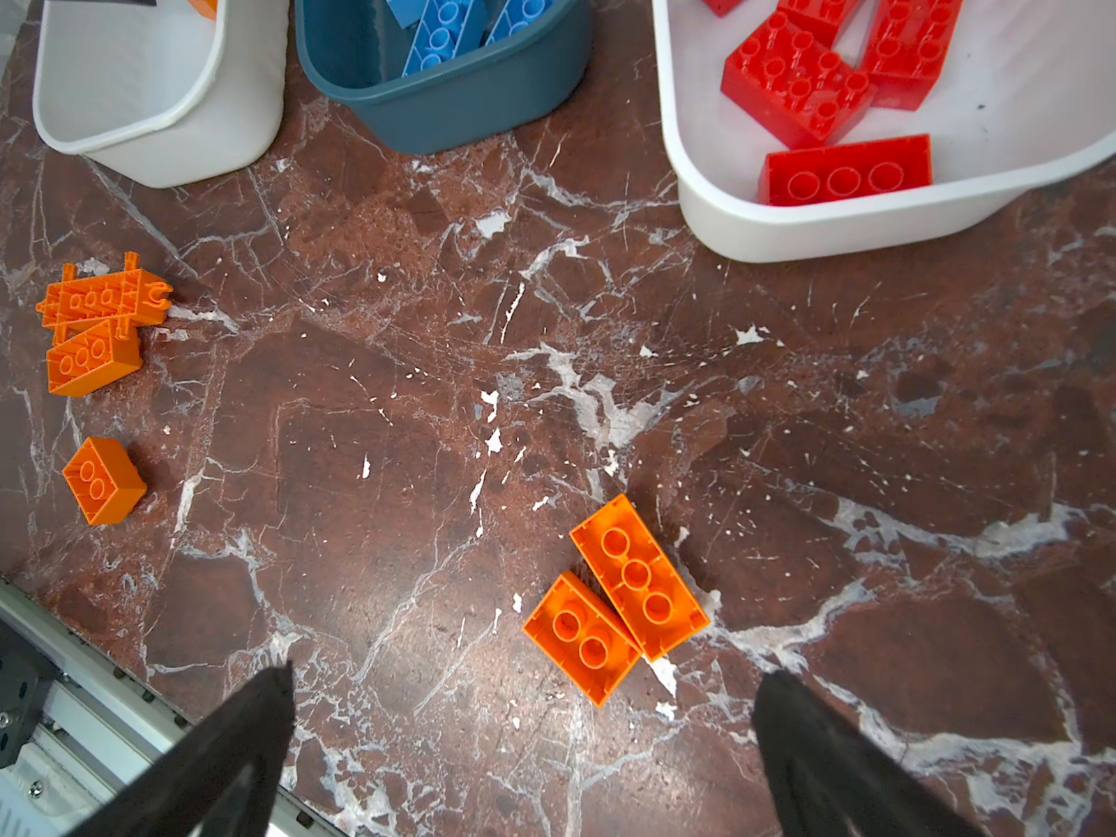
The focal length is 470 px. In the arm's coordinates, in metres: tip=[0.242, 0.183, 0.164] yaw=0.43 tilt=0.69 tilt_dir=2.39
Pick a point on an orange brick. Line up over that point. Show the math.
Orange brick: pixel (648, 591)
Where the gripper would land: (596, 586)
Gap right in the image: about 0.023 m
Gap up in the image: about -0.002 m
Image right, in the arm's axes = (cos(yaw), sin(yaw)) = (cos(0.43), sin(0.43)) = (0.909, 0.417)
Image up, in the arm's axes = (-sin(yaw), cos(yaw)) = (-0.417, 0.909)
Move = gap right * image right + gap up * image up = 0.023 * (0.909, 0.417) + (-0.002) * (-0.417, 0.909) = (0.022, 0.008) m
Goal = tip + move = (0.242, 0.183) + (0.022, 0.008) = (0.264, 0.191) m
Distance to move = sqrt(0.022^2 + 0.008^2) = 0.023 m
Lined up before the move (within 0.02 m)? 0.023 >= 0.02, so no
